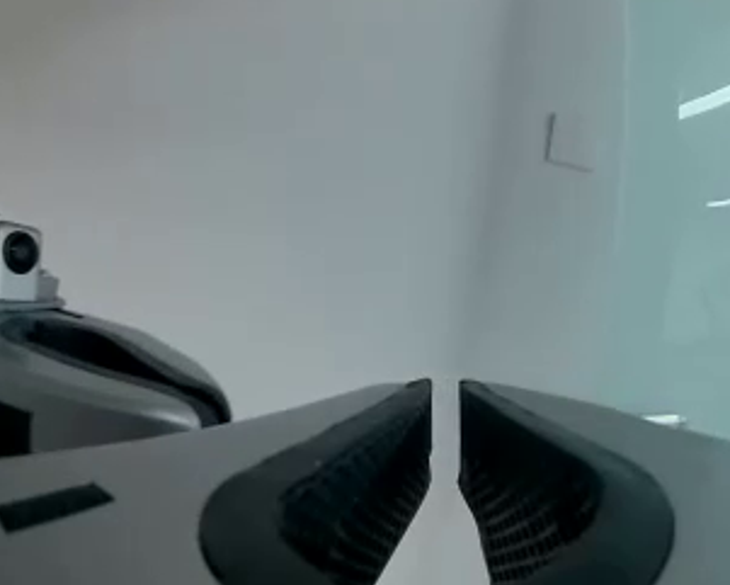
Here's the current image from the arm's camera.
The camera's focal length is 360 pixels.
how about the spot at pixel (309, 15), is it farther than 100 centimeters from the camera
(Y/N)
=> N
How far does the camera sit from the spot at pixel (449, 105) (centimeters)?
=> Roughly 55 centimeters from the viewpoint.
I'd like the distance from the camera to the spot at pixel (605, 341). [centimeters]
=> Depth: 57 centimeters.
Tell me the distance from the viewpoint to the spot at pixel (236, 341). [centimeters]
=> It's roughly 67 centimeters from the lens.
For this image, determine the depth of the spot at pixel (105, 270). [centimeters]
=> 71 centimeters, roughly.
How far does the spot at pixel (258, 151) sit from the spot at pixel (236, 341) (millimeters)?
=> The distance is about 335 millimeters.
